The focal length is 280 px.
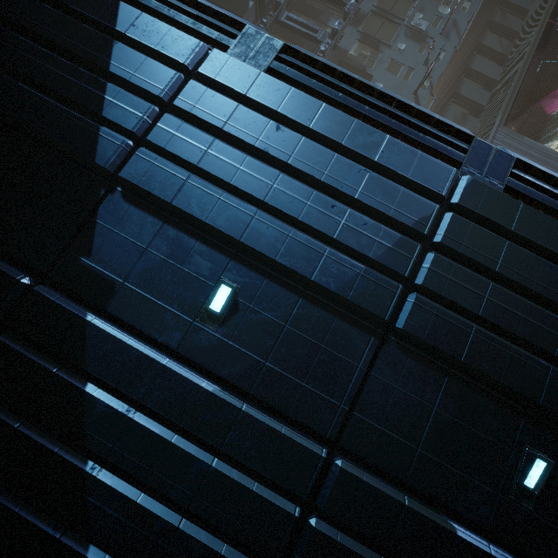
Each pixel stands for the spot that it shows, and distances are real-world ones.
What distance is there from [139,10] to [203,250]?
18.5ft

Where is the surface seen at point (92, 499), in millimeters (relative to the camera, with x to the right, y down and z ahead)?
(-2841, 3360, 4258)

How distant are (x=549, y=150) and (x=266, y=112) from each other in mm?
23611

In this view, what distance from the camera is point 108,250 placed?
207 inches

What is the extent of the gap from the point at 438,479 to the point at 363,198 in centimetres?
514

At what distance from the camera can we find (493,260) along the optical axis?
210 inches

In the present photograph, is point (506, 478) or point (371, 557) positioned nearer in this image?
point (371, 557)

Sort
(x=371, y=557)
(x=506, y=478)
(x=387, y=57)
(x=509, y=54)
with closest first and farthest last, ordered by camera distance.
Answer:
1. (x=371, y=557)
2. (x=506, y=478)
3. (x=387, y=57)
4. (x=509, y=54)

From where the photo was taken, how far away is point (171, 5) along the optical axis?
686cm

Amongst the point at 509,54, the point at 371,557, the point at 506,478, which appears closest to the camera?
the point at 371,557

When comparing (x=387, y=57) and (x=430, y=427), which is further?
(x=387, y=57)

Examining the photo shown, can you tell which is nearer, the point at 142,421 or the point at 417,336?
the point at 142,421

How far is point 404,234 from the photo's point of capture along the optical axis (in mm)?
5594

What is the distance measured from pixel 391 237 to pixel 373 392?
288 centimetres

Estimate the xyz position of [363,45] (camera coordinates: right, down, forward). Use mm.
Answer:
(6677, -18508, 22141)

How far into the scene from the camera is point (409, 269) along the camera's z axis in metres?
5.23

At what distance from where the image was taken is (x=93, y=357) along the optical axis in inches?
183

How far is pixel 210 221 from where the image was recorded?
5.23 meters

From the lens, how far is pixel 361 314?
5.19m

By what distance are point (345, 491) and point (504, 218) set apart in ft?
19.1

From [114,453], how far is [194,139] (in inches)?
226

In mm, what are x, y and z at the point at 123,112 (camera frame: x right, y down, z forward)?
(-3125, -3335, 5602)

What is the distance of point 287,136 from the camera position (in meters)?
5.67
